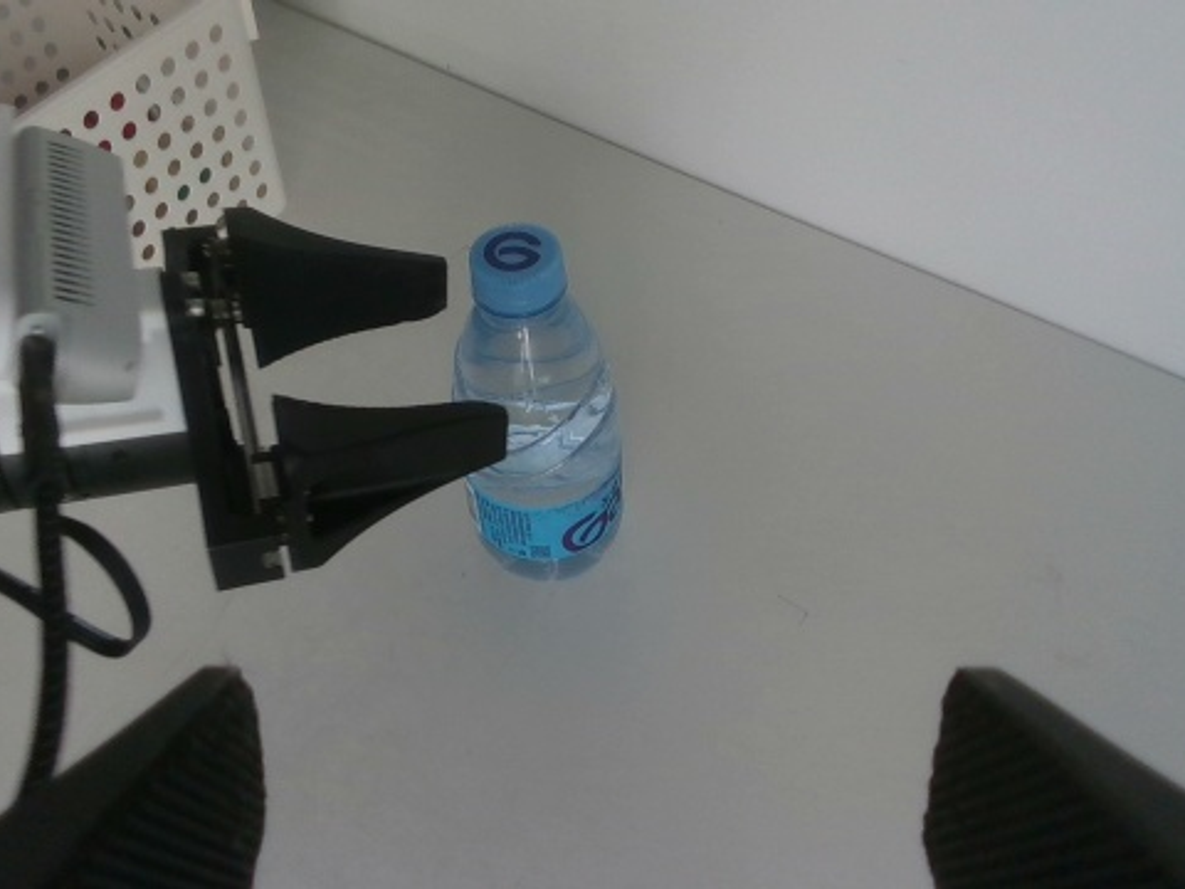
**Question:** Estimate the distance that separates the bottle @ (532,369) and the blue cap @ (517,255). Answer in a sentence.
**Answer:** Going straight from the bottle @ (532,369) to the blue cap @ (517,255) covers 4.2cm.

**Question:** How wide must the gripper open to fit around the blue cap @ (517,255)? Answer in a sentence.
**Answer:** Width-wise, the blue cap @ (517,255) comes in at 3.0cm.

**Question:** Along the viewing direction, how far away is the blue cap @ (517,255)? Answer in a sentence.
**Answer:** The blue cap @ (517,255) appears at a camera distance of 37.7cm.

